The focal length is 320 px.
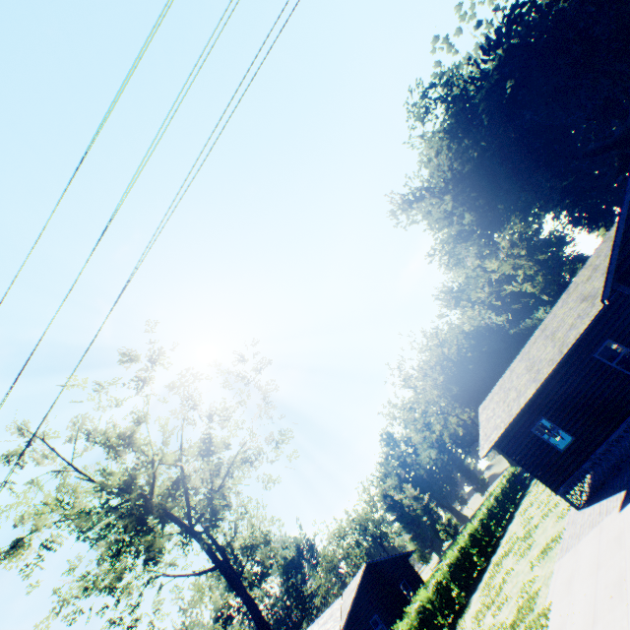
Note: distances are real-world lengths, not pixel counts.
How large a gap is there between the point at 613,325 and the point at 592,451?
6.28 metres

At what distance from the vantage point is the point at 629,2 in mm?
27266

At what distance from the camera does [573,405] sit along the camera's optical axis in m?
16.0

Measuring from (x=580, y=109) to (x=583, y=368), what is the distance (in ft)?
119

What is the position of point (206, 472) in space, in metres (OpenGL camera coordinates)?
(-7.74, -11.18, -22.42)

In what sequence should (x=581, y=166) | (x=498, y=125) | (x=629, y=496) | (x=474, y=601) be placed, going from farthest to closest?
(x=581, y=166), (x=498, y=125), (x=474, y=601), (x=629, y=496)

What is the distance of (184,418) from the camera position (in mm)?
19781

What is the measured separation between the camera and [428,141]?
39.7 metres

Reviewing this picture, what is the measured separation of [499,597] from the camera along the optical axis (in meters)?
16.9

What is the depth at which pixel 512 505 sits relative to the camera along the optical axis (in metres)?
37.2

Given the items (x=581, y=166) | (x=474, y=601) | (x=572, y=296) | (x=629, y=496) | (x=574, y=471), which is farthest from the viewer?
(x=581, y=166)

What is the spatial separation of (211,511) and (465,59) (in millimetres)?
49532

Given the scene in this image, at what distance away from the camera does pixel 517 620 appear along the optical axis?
12.5m

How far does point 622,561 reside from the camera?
9.27 meters

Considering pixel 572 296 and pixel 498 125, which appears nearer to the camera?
pixel 572 296

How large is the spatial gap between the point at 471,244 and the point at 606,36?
76.2 feet

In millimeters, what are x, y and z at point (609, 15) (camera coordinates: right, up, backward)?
(25519, 25945, -27266)

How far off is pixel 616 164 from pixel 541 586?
48146 mm

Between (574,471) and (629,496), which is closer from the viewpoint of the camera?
(629,496)

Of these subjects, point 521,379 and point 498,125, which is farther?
point 498,125

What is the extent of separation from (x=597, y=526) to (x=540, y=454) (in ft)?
14.8

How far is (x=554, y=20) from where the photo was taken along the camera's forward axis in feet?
102

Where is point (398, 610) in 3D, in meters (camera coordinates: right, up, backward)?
(7.49, -26.63, -28.36)
